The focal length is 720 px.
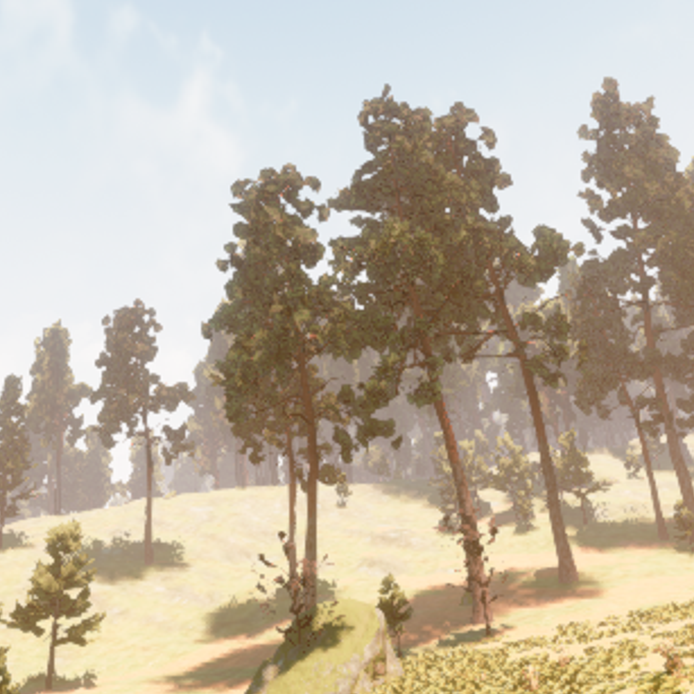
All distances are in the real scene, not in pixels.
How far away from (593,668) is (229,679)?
23.0 metres

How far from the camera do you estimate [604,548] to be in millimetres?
60279

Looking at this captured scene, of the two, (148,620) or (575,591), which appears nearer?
(575,591)

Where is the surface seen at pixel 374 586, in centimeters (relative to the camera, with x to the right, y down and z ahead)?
(294, 1849, 6268)

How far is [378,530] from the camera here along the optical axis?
79.2m

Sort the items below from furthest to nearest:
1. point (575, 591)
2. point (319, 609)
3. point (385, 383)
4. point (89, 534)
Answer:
point (89, 534) → point (575, 591) → point (385, 383) → point (319, 609)

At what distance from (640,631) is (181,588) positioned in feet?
150

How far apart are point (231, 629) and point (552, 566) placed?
2367 cm

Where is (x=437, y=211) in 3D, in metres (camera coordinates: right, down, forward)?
(6.93, -10.21, 52.40)

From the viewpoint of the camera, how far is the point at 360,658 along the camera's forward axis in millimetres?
32309

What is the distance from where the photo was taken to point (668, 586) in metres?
41.1

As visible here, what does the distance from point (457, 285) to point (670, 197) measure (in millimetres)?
26550

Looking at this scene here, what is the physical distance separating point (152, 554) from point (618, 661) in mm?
55124

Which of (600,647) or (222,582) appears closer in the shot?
(600,647)

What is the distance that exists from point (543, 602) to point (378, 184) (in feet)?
96.8

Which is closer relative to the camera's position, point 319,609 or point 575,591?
point 319,609

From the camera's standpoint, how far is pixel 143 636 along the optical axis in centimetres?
5925

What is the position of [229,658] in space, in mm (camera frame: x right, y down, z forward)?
(-6366, 18224, 49849)

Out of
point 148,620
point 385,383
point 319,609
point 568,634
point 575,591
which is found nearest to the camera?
point 568,634

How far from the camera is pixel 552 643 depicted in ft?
106

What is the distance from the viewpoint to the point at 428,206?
5035cm

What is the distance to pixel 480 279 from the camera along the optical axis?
48370 mm

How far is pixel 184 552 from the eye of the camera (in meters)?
78.3
